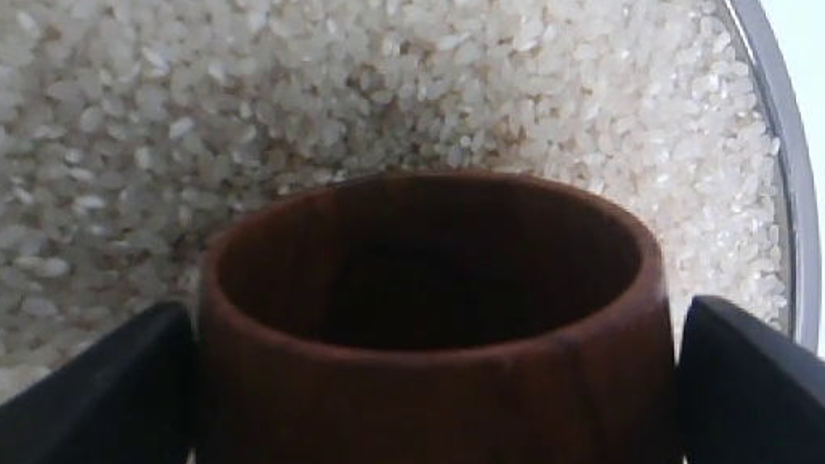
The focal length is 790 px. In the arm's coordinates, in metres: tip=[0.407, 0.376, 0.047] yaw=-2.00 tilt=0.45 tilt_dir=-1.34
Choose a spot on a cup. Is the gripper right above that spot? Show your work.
Cup: at (435, 410)
Spot straight below the gripper: (436, 404)
Error right in the picture: about -0.015 m
Error up in the picture: about 0.013 m
Picture right, in the arm's axes = (cos(yaw), sin(yaw)) = (cos(-2.00), sin(-2.00)) = (-0.416, -0.909)
Picture up, in the arm's axes = (-sin(yaw), cos(yaw)) = (0.909, -0.416)
Move = error right * picture right + error up * picture up = -0.015 * (-0.416, -0.909) + 0.013 * (0.909, -0.416) = (0.018, 0.008) m
Goal = tip + move = (0.407, 0.376) + (0.018, 0.008) = (0.425, 0.384) m
Distance to move = sqrt(0.018^2 + 0.008^2) = 0.01970 m
Lined up (within 0.02 m)? 0.01970 < 0.02, so yes
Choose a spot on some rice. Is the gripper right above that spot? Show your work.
Rice: at (236, 23)
Spot straight below the gripper: (436, 404)
Error right in the picture: about -0.026 m
Error up in the picture: about 0.057 m
Picture right, in the arm's axes = (cos(yaw), sin(yaw)) = (cos(-2.00), sin(-2.00)) = (-0.416, -0.909)
Picture up, in the arm's axes = (-sin(yaw), cos(yaw)) = (0.909, -0.416)
Move = error right * picture right + error up * picture up = -0.026 * (-0.416, -0.909) + 0.057 * (0.909, -0.416) = (0.063, 0.000) m
Goal = tip + move = (0.407, 0.376) + (0.063, 0.000) = (0.470, 0.376) m
Distance to move = sqrt(0.063^2 + 0.000^2) = 0.063 m
Lined up (within 0.02 m)? 0.063 >= 0.02, so no
